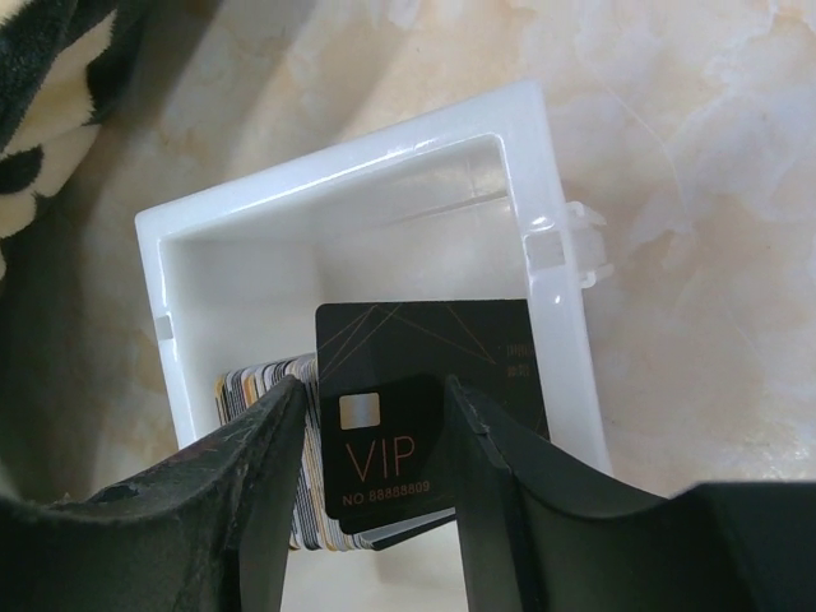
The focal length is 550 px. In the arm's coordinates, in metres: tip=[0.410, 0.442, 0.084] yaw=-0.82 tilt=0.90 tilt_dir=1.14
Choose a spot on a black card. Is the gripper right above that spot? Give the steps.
Black card: pixel (394, 344)
Where the gripper would land: (378, 385)
Error right in the picture ≈ 0.005 m
Error up in the picture ≈ 0.012 m
Picture right, in the arm's axes = (cos(yaw), sin(yaw)) = (cos(-0.82), sin(-0.82)) = (0.682, -0.731)
Picture up, in the arm's axes = (-sin(yaw), cos(yaw)) = (0.731, 0.682)
Move = error right · picture right + error up · picture up = 0.005 · (0.682, -0.731) + 0.012 · (0.731, 0.682) = (0.012, 0.005) m
Target = tip + move = (0.410, 0.442) + (0.012, 0.005) = (0.422, 0.447) m
Distance to move = √(0.012² + 0.005²) = 0.013 m
Lined up (within 0.02 m)? 0.013 < 0.02, so yes
